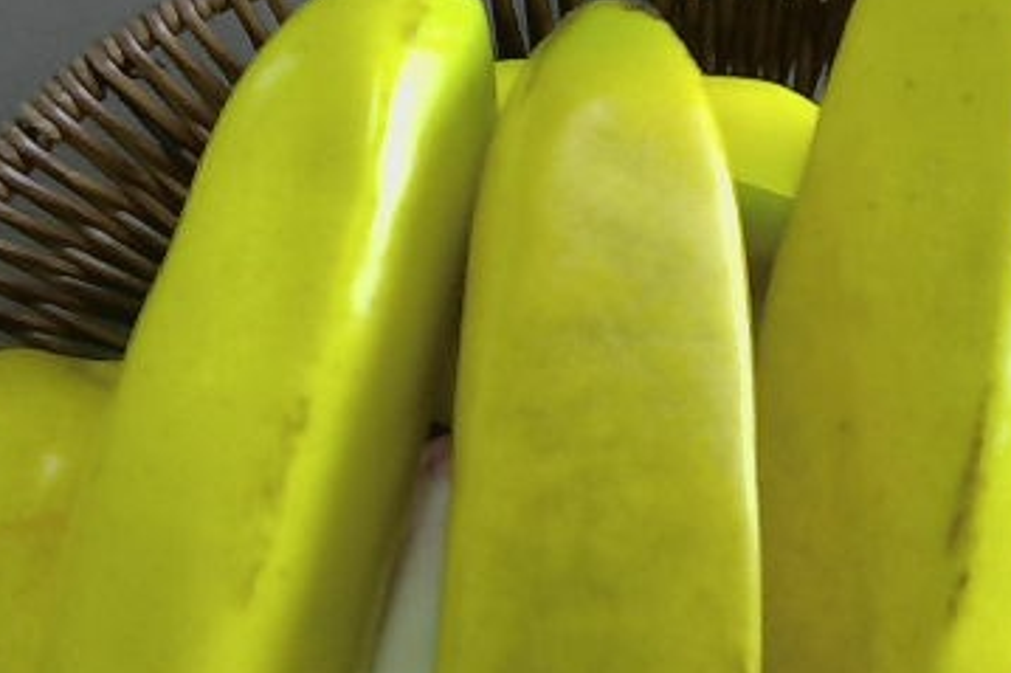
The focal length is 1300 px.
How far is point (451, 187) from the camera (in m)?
0.172
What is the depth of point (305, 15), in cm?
18.4
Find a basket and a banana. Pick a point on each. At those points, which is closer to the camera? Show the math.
Basket: at (40, 252), depth ≈ 25.2 cm
Banana: at (246, 494), depth ≈ 15.9 cm
Comparison: 15.9 < 25.2
Answer: banana
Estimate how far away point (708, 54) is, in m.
0.241
